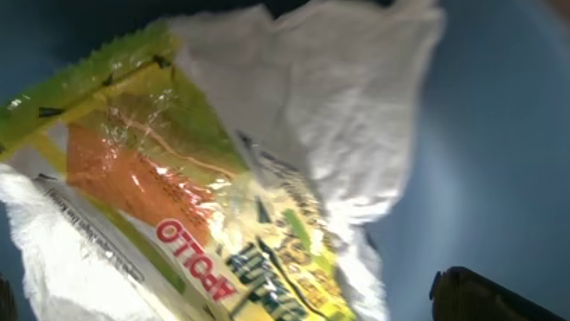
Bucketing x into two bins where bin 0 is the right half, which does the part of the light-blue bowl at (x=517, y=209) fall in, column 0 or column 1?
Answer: Column 0
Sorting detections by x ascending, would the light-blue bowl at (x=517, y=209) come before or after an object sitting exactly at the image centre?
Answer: After
